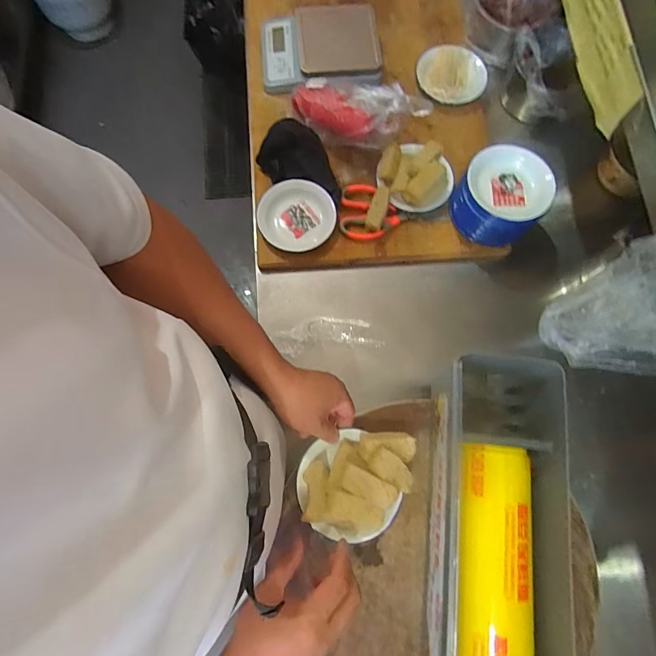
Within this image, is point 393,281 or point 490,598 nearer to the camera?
point 490,598

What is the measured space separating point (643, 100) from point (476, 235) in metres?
0.268

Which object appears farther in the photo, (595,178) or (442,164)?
(595,178)

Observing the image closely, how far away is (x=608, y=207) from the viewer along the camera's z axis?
2.492 feet

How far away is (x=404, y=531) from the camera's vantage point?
512 mm

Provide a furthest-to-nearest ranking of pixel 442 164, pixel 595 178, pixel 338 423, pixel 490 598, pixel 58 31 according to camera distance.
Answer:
pixel 58 31, pixel 595 178, pixel 442 164, pixel 338 423, pixel 490 598

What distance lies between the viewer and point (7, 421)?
162 millimetres

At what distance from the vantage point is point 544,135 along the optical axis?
0.812m

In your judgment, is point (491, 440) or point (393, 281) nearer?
point (491, 440)

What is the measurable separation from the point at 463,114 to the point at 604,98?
306 mm

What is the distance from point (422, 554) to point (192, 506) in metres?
0.368

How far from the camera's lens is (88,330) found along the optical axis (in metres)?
0.211

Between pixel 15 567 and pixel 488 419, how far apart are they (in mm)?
516

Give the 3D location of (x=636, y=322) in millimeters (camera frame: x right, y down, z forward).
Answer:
(292, -5, 374)

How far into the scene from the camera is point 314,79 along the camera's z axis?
28.01 inches

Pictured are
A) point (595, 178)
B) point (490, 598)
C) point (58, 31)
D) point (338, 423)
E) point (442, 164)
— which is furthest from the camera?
point (58, 31)

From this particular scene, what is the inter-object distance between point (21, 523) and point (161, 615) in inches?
4.26

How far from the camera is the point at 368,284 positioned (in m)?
0.710

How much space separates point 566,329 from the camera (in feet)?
1.364

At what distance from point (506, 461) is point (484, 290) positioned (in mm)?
351

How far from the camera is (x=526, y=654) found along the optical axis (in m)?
0.404

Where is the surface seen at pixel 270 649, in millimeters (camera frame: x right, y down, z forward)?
(-52, 293, 361)

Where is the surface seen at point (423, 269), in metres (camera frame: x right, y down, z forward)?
(0.173, -0.105, 0.718)
